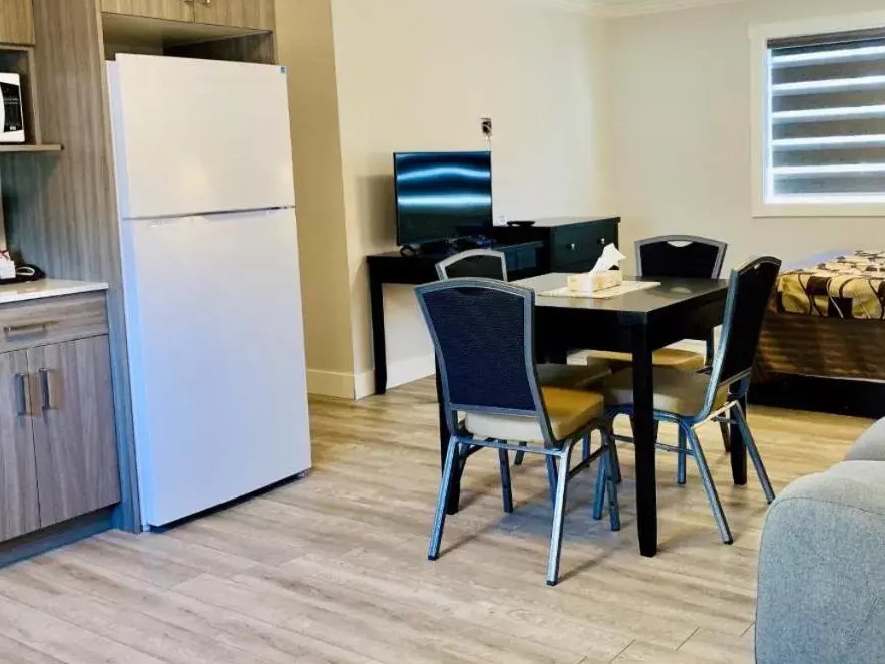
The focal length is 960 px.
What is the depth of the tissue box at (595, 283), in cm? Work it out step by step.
Edges: (567, 287), (622, 276)
Actual size ≈ 20.0 cm
Size in the image = √((622 − 567)² + (287 − 276)²) = 56 px
Distance = focal length × actual size / size in the image = 960 × 20.0 / 56 = 342.9 cm
